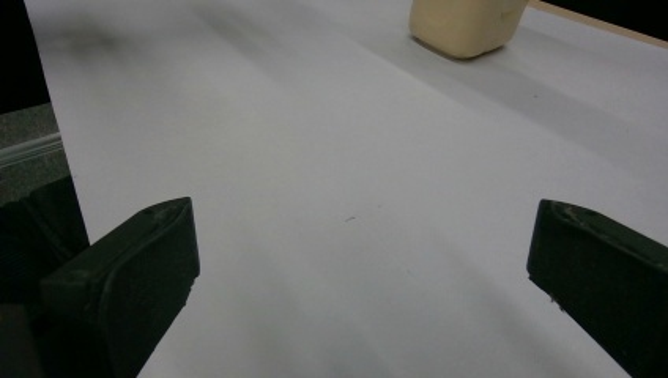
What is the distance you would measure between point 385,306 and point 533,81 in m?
0.248

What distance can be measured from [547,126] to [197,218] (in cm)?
24.4

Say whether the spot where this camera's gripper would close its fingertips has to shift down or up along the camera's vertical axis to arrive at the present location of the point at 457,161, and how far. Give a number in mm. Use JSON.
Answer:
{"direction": "up", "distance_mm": 24}

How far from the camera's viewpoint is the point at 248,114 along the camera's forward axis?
0.255 meters

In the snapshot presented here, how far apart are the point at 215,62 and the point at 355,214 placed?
214 millimetres

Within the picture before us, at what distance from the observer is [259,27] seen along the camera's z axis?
36.3cm

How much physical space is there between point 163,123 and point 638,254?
0.264 m

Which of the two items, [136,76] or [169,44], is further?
[169,44]

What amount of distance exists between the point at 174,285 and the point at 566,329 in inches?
6.20

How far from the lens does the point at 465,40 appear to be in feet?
0.965

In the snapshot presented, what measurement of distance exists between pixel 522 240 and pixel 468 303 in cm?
5.1

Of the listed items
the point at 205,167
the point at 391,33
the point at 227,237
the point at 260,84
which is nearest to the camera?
the point at 227,237

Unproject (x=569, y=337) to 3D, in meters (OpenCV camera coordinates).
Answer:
(0.100, 0.063, 0.144)

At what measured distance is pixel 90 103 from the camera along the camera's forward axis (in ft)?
0.867

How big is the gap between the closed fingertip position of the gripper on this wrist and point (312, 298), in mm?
64

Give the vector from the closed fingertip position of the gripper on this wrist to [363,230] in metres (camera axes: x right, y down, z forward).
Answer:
(0.007, 0.016, 0.069)

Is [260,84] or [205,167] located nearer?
[205,167]

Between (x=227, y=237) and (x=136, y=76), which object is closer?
(x=227, y=237)

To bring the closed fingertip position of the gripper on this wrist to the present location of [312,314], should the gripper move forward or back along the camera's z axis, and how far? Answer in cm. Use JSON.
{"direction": "forward", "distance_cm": 3.8}

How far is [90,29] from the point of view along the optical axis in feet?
1.185

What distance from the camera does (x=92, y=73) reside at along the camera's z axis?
0.297 metres

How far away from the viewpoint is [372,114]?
256 mm

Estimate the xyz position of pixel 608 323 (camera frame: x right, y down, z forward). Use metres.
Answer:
(0.056, 0.027, 0.069)

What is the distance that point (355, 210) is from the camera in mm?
191

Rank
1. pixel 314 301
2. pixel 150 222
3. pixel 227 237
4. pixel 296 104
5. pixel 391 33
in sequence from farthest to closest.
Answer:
pixel 391 33 > pixel 296 104 > pixel 227 237 > pixel 314 301 > pixel 150 222

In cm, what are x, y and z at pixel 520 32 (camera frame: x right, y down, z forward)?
(19.8, -16.5, 35.9)

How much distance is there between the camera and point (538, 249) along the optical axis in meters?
0.085
